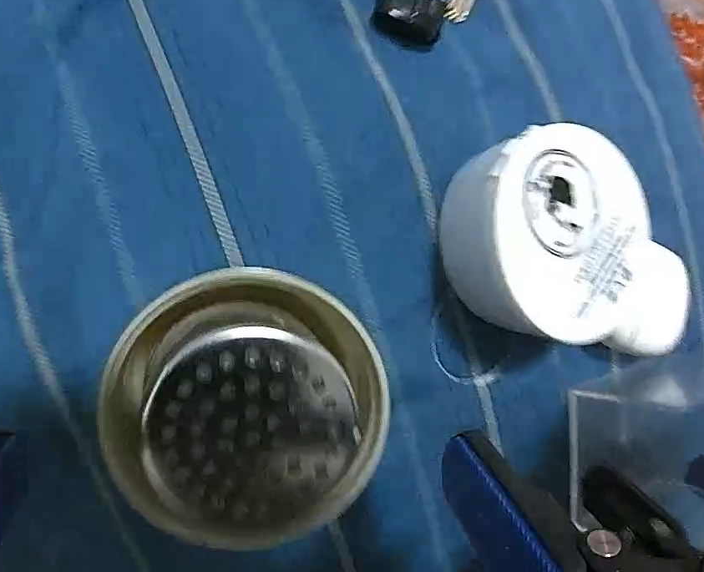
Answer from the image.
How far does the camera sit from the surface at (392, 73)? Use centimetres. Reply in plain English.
Around 16.3 centimeters.

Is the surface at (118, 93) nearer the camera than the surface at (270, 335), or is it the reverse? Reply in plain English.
That's the surface at (270, 335).

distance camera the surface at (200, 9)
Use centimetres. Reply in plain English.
Depth: 14.4 centimeters.

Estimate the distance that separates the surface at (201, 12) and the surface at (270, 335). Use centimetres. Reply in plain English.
They're about 11.0 centimeters apart.

